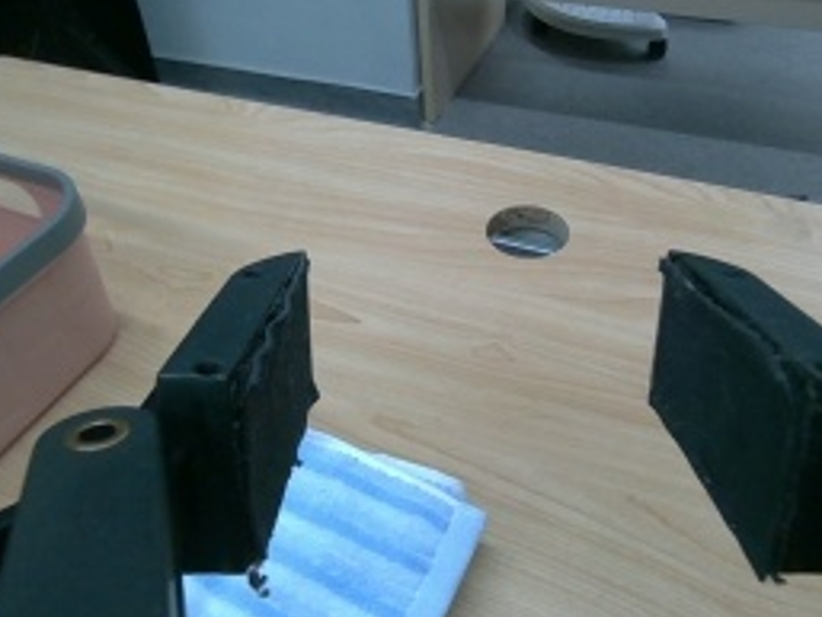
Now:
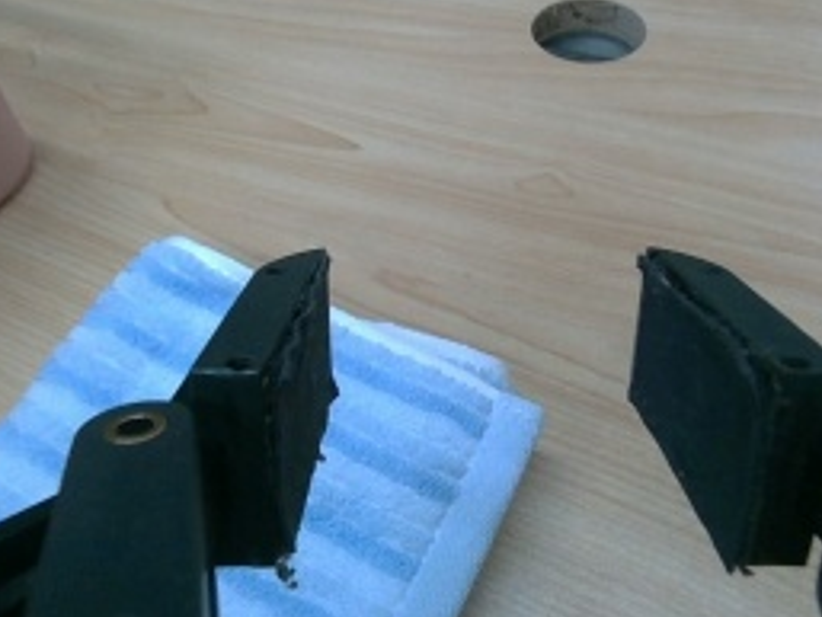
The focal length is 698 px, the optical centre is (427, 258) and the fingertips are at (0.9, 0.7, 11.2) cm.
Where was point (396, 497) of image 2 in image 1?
[391, 570]
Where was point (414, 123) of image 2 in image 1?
[399, 303]
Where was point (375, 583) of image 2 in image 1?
out of view
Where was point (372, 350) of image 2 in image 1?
[372, 473]
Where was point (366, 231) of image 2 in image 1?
[364, 386]
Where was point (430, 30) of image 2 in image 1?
[411, 229]
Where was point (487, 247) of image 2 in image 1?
[451, 399]
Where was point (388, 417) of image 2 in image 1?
[386, 518]
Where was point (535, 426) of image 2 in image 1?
[481, 524]
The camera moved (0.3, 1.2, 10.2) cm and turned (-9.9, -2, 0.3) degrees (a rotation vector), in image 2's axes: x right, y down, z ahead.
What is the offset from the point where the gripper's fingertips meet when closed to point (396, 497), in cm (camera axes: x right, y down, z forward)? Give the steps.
Match in image 1: (391, 570)
Lens distortion: small
With the camera's turn undone = (391, 570) rotated by (9.9, 2, -0.3) degrees = (418, 434)
Disparity in y = 434 − 497 = -63 px
Pixels from centre = 434 − 258 = 176 px
Depth = (focal length × move down − pixels from centre × move ahead) / disparity = (698 × 1.2 − 176 × 10.2) / (-63) = (837.6 − 1795.2) / (-63) = -957.6 / (-63) = 15.2 cm
Right of the camera = (x − centre x) × depth / focal length = (396 − 427) × 15.2 / 698 = -0.7 cm
Down from the camera = (y − centre y) × depth / focal length = (497 − 258) × 15.2 / 698 = 5.2 cm
Offset = (right, down, depth) − fingertips = (-0.7, 5.2, 15.2) − (0.9, 0.7, 11.2) = (-1.6, 4.5, 4.0) cm
Would closing now pinch that exact spot? no
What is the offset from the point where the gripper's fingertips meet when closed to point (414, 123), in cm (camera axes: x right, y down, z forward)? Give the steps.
Match in image 1: (399, 303)
Lens distortion: small
With the camera's turn undone = (399, 303) rotated by (9.9, 2, -0.3) degrees = (423, 182)
Disparity in y = 182 − 123 = 59 px
Pixels from centre = 182 − 258 = -76 px
Depth = (focal length × move down − pixels from centre × move ahead) / disparity = (698 × 1.2 − (-76) × 10.2) / 59 = (837.6 − (-775.2)) / 59 = 1612.8 / 59 = 27.3 cm
Right of the camera = (x − centre x) × depth / focal length = (414 − 427) × 27.3 / 698 = -0.5 cm
Down from the camera = (y − centre y) × depth / focal length = (123 − 258) × 27.3 / 698 = -5.3 cm
Offset = (right, down, depth) − fingertips = (-0.5, -5.3, 27.3) − (0.9, 0.7, 11.2) = (-1.4, -6.0, 16.1) cm
Would closing now pinch that exact spot? no
